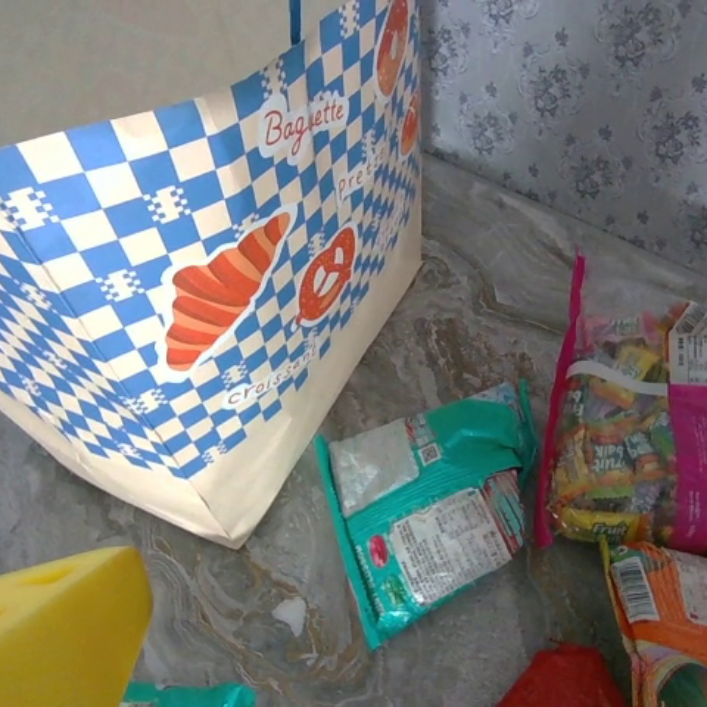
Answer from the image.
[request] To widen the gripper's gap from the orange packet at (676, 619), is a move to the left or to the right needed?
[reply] Left.
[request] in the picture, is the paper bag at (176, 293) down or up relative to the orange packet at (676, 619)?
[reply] Up.
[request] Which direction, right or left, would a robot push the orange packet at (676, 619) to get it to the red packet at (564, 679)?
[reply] Left.
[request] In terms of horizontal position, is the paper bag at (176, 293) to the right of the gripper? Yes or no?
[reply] No.
